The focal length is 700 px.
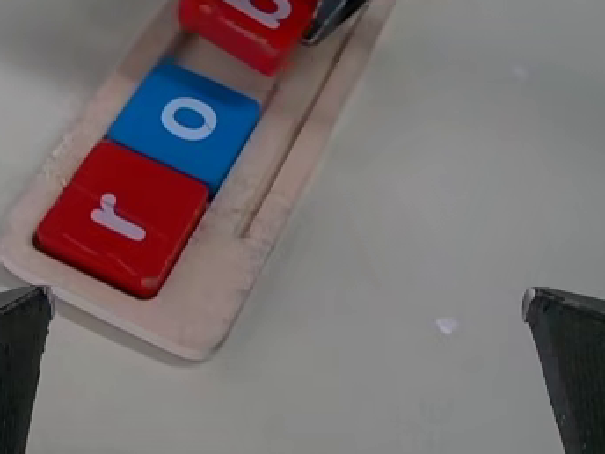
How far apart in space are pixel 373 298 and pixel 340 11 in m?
0.075

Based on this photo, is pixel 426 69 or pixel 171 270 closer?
pixel 171 270

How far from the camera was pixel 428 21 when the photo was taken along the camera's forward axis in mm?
228

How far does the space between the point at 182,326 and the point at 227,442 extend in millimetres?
28

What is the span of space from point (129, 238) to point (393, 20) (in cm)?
11.6

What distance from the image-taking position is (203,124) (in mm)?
179

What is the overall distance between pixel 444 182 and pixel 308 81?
47 mm

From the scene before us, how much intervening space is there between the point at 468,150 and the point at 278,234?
64 millimetres

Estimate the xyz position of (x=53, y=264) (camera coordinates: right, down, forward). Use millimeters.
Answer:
(-57, 9, 154)

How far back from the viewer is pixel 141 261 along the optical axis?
15.6 cm

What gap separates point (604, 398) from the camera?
8.6 centimetres

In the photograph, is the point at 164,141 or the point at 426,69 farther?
the point at 426,69

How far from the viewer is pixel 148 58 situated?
19.1cm

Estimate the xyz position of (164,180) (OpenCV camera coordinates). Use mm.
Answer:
(-34, -11, 168)

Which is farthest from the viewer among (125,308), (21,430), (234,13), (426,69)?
(426,69)

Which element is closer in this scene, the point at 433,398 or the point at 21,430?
the point at 21,430

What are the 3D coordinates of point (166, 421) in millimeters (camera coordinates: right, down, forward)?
(-29, 42, 145)

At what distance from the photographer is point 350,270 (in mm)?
175

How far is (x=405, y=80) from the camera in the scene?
213 mm

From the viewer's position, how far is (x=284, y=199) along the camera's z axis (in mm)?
179

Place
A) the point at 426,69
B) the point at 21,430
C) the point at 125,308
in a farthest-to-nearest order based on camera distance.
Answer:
the point at 426,69
the point at 125,308
the point at 21,430

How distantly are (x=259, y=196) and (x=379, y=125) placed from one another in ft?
0.150

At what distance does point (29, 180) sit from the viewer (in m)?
0.168
